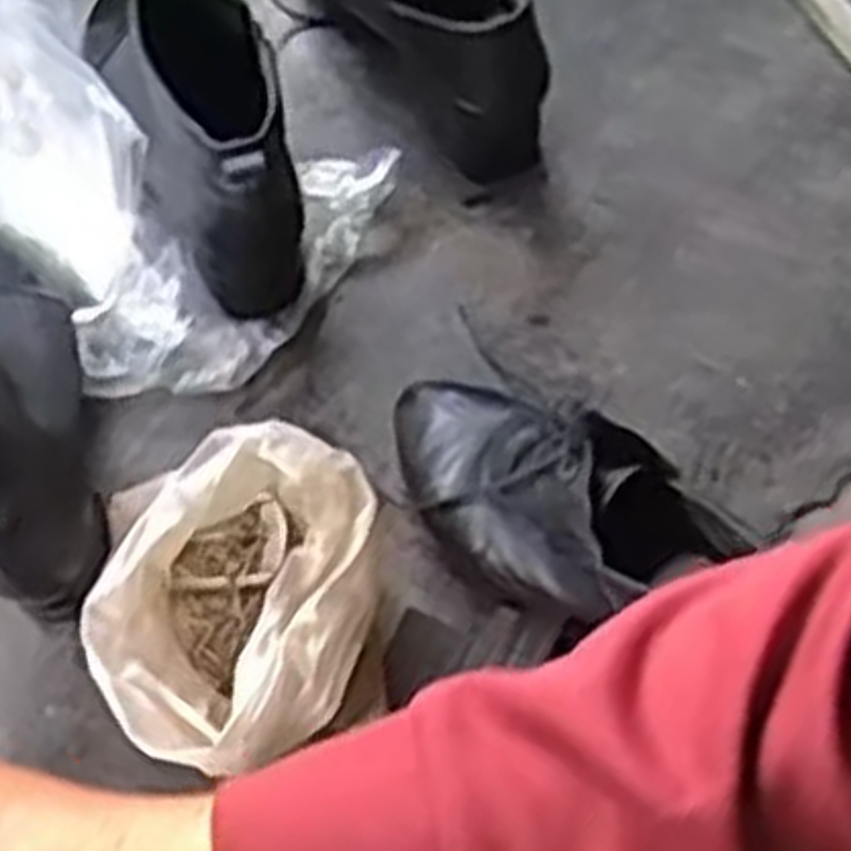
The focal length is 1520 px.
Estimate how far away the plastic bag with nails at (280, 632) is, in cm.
69.8
